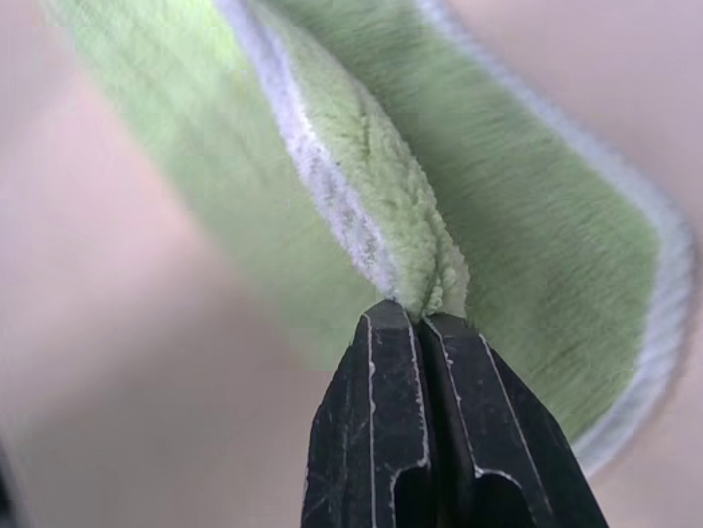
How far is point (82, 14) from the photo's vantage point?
0.252 metres

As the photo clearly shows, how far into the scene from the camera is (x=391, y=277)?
0.308ft

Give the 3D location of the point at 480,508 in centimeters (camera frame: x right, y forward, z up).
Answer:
(1.5, 6.0, -2.8)

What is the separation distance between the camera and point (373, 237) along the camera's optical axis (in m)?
0.097

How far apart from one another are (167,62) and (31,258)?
9.8 centimetres

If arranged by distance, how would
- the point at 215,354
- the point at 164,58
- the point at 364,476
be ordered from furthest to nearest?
the point at 164,58 → the point at 215,354 → the point at 364,476

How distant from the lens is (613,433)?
5.69 inches

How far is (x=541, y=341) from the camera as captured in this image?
6.08 inches

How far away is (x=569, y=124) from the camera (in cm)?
17.4

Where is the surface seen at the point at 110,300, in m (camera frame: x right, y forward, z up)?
(-0.089, 0.201, -0.013)

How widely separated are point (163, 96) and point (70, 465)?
0.146 meters

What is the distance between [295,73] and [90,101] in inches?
6.21

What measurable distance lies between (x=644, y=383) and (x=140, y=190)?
0.189 meters

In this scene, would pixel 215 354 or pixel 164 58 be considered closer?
pixel 215 354

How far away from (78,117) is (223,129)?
0.073 metres

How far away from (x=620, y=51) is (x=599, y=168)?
0.148 ft

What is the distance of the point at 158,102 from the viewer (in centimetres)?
22.4

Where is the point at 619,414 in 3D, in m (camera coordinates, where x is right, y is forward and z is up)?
(0.075, 0.145, -0.042)

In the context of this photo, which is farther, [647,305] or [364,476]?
[647,305]

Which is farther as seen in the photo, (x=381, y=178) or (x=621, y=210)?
(x=621, y=210)

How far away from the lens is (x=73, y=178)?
224mm

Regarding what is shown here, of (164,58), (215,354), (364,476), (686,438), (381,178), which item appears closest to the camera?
(364,476)

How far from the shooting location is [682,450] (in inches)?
5.52
